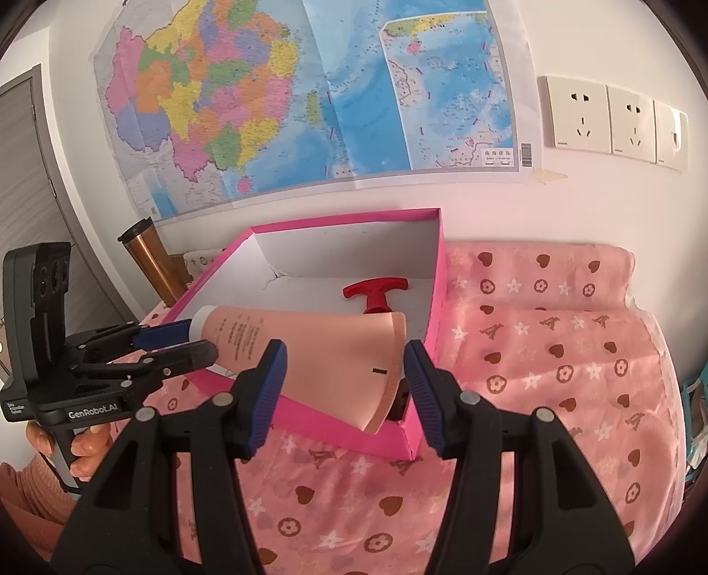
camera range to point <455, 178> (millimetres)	286
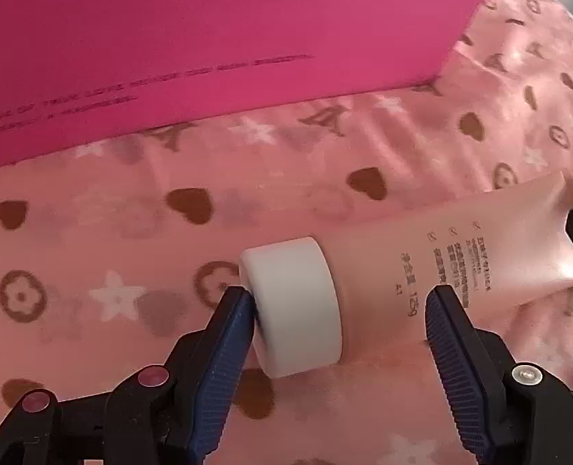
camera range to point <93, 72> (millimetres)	140
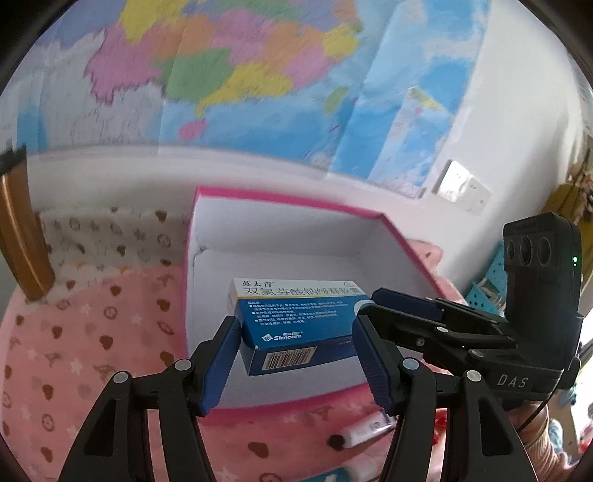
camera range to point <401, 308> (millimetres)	161
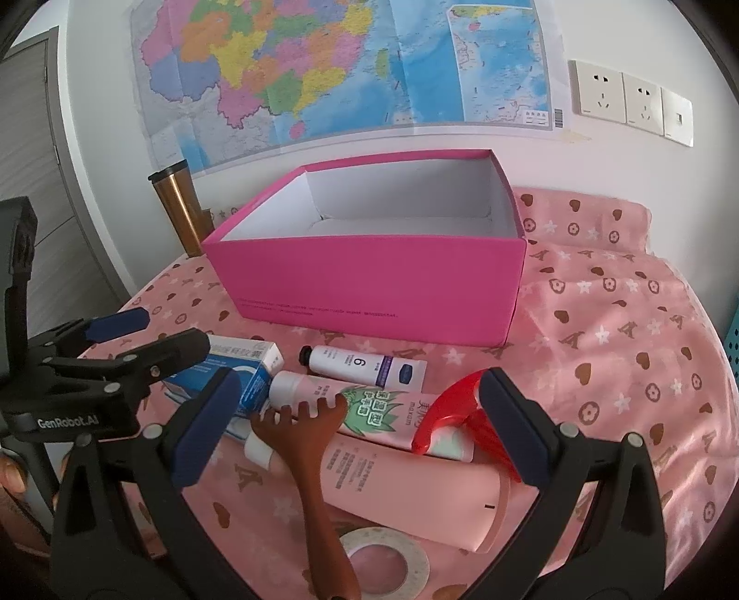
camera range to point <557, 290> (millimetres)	239
